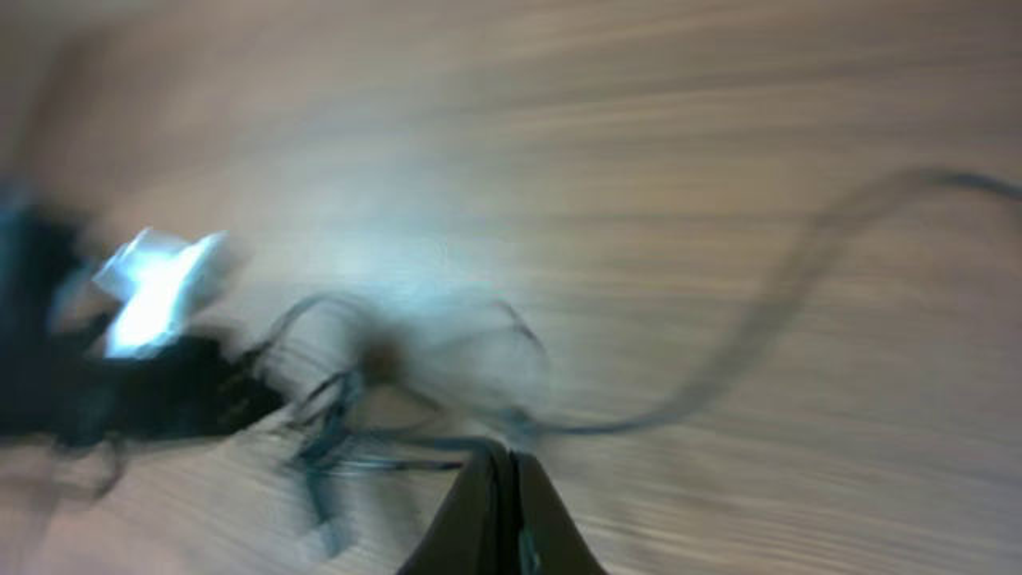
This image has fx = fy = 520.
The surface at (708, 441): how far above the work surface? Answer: ~0.0 cm
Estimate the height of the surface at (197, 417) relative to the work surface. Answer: ~12.8 cm
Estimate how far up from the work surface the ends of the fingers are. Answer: ~24.9 cm
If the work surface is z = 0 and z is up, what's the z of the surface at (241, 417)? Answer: ~9.8 cm
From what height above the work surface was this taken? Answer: ~34.2 cm
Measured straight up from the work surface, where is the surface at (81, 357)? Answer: ~18.8 cm
